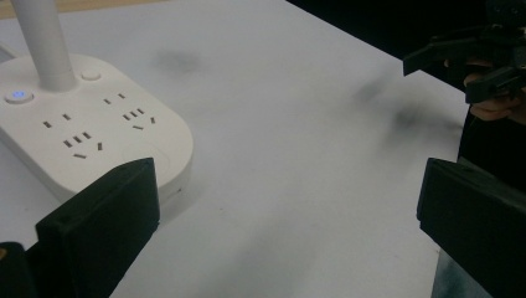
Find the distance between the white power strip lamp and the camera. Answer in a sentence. Relative to the camera, the white power strip lamp sits at a depth of 19.2 centimeters.
